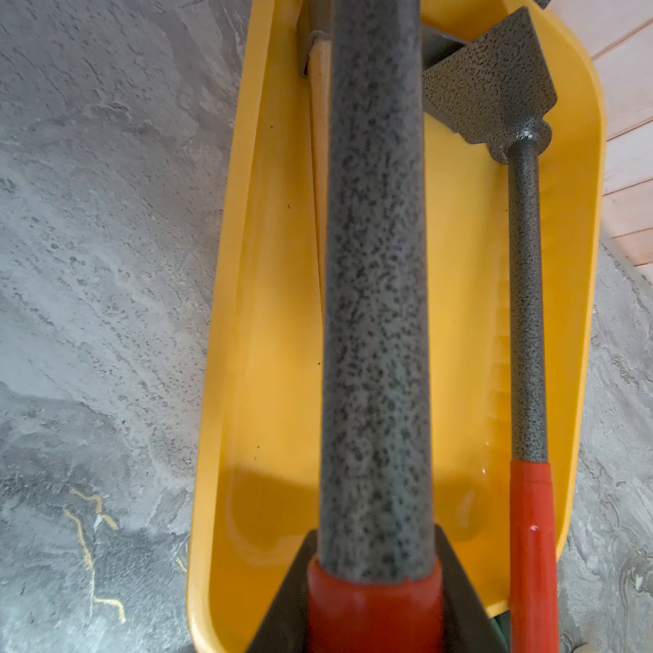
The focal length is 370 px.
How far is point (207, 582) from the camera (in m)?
0.14
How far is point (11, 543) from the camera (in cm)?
16.2
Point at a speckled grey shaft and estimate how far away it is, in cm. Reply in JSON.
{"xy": [377, 493], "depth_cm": 5.7}
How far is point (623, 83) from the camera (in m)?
0.28
